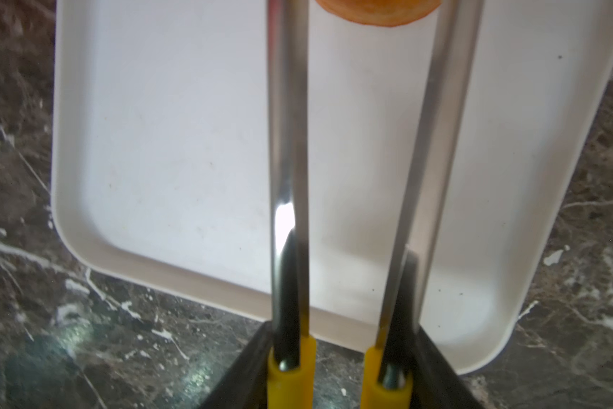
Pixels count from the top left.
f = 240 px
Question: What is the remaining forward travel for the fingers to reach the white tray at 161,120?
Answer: Around 7.9 cm to go.

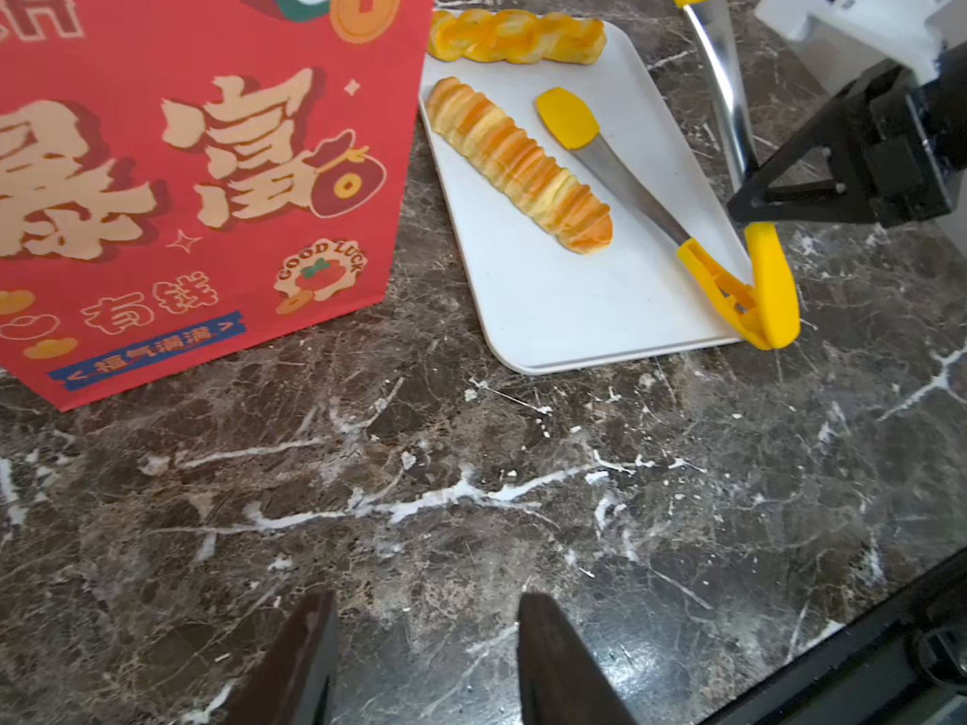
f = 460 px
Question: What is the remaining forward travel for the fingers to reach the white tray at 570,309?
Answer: Around 28.1 cm to go.

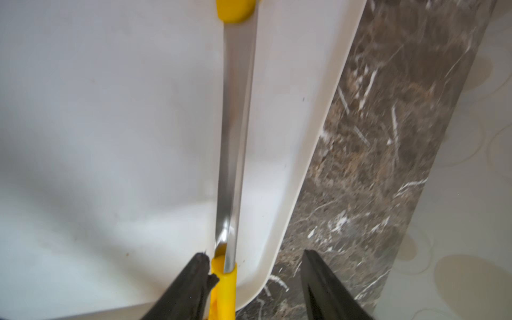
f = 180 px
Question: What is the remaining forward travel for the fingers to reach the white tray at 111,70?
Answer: Around 3.2 cm to go.

